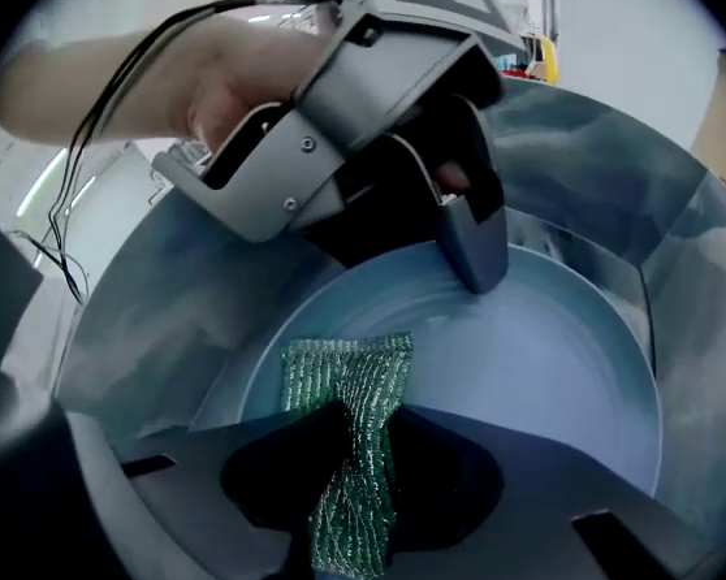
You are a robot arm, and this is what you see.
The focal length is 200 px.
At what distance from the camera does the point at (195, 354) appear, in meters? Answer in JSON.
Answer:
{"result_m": 0.123}
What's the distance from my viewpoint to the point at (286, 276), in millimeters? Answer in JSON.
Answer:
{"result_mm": 167}
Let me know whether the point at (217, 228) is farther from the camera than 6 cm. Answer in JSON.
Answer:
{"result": true}
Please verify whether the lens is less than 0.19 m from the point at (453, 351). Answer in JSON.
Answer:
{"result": true}
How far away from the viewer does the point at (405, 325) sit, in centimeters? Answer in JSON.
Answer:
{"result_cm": 12.4}
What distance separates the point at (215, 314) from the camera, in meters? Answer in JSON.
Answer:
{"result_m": 0.130}
